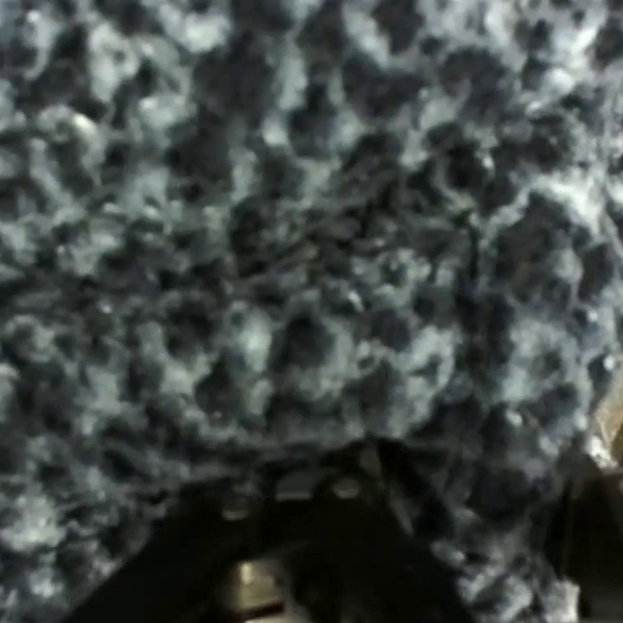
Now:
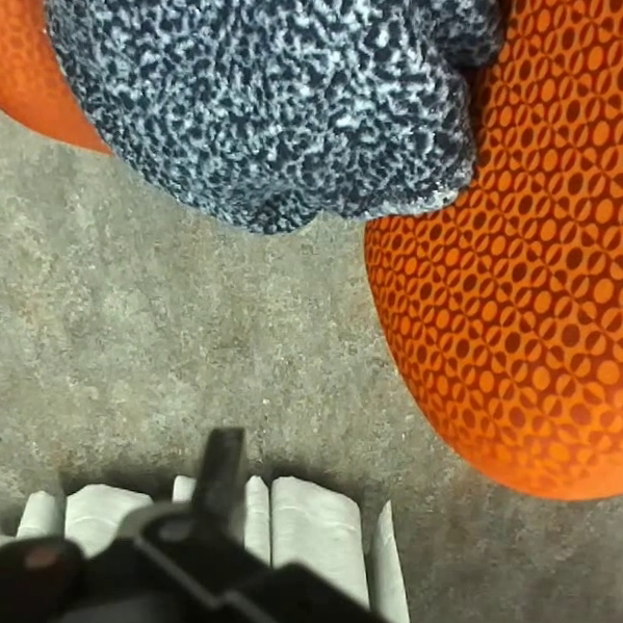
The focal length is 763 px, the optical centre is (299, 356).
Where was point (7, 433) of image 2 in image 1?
out of view
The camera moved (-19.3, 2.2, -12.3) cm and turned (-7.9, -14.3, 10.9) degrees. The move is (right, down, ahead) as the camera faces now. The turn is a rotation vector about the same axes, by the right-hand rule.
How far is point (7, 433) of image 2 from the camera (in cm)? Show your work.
Same point in image 1: out of view, so can't triangulate
Depth ≈ 178.0 cm
